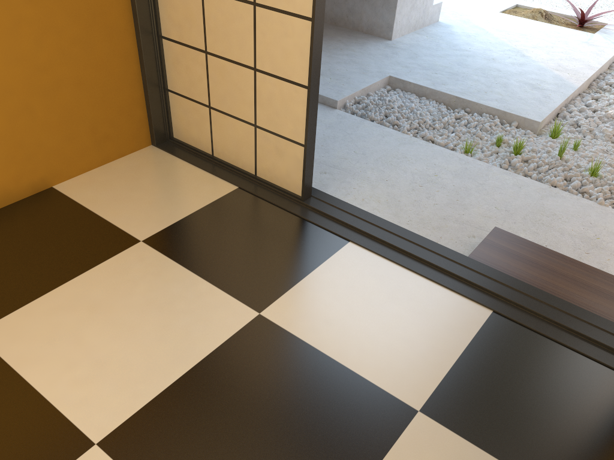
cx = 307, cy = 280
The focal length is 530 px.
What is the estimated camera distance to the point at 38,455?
57.9 inches

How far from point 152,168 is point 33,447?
5.20 ft

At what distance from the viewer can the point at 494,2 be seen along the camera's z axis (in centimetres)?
611

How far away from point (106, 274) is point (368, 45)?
3538 mm

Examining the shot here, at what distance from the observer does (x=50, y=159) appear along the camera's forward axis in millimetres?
2438

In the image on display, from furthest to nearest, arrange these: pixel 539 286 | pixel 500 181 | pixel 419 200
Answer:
1. pixel 500 181
2. pixel 419 200
3. pixel 539 286

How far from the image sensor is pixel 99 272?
2.06 meters

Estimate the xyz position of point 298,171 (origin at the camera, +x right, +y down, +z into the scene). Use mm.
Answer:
(-40, -504, 2444)

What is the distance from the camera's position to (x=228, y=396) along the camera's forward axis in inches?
65.3

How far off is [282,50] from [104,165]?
1125mm

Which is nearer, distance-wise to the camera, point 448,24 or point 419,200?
point 419,200

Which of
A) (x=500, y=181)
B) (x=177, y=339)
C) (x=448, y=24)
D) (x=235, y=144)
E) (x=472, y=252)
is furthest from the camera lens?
(x=448, y=24)

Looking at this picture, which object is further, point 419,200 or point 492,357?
point 419,200

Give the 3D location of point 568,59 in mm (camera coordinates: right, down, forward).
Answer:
(2300, -1943, 4663)

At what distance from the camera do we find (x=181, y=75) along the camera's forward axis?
8.56ft

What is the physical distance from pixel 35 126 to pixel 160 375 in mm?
1357

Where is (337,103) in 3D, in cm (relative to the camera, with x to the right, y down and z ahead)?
(21, -123, 369)

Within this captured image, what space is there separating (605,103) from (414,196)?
2367 mm

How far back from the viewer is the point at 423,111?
374 cm

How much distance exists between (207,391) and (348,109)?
8.75 ft

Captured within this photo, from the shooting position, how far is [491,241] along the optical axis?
2429mm

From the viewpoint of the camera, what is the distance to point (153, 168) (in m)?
2.69

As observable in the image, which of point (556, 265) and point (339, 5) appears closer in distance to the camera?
point (556, 265)
